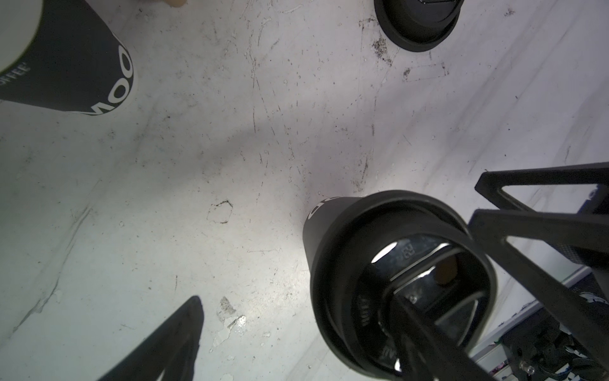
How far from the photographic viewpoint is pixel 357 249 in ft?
0.31

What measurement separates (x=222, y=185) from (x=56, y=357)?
7.84 inches

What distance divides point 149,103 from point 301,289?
8.31 inches

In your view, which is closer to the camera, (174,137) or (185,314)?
(185,314)

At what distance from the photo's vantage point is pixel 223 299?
0.670 ft

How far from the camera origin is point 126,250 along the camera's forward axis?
0.19 metres

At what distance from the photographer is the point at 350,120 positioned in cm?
21.2

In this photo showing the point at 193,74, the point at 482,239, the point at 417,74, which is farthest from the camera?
the point at 417,74

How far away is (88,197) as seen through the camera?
0.18 m

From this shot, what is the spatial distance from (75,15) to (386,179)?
0.811 ft

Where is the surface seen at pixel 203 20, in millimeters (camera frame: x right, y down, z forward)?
(-83, -136, 187)

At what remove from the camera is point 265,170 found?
0.666 ft

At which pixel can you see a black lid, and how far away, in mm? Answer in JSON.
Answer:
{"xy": [389, 274], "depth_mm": 90}

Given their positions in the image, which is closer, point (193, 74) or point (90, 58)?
point (90, 58)

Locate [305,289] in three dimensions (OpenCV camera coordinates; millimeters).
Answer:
(6, 96, 216)

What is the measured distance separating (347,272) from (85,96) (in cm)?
18.8

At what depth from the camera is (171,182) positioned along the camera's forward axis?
191 mm

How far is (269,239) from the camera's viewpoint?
0.21 meters
